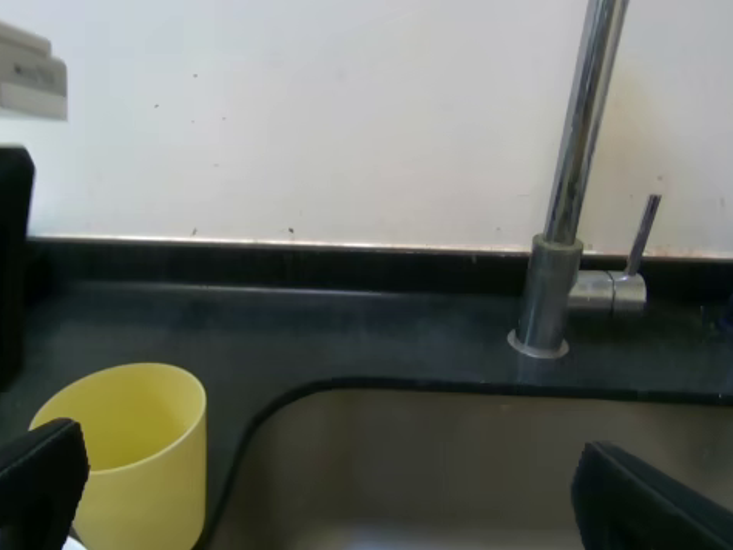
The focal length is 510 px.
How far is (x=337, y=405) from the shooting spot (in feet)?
1.230

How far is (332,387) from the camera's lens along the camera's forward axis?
14.78 inches

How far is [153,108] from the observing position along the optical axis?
452 mm

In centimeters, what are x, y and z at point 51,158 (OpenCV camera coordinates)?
(-30.8, -11.4, 47.2)

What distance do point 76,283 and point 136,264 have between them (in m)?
0.070

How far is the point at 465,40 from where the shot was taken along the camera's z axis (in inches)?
16.90

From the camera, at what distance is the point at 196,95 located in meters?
0.446

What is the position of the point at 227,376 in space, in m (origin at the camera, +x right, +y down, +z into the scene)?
(-0.106, 0.077, 0.378)

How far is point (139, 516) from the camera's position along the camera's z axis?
0.206 m

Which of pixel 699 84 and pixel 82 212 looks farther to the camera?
pixel 82 212

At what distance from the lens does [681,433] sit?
1.221 feet

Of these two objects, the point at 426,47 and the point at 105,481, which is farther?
the point at 426,47

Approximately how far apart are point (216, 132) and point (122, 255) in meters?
0.161

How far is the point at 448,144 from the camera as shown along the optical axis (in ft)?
1.521

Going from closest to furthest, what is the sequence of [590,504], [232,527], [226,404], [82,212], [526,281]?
[590,504]
[232,527]
[226,404]
[526,281]
[82,212]

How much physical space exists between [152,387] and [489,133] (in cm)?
35.3

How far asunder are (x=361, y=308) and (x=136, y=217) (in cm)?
24.6

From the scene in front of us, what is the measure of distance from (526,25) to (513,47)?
0.019m

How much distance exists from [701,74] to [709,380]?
0.254 m

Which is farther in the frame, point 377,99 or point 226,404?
point 377,99

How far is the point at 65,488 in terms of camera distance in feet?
0.283

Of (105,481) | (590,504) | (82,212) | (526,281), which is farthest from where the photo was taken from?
(82,212)

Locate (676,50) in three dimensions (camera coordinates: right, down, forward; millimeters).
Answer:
(257, -187, 439)
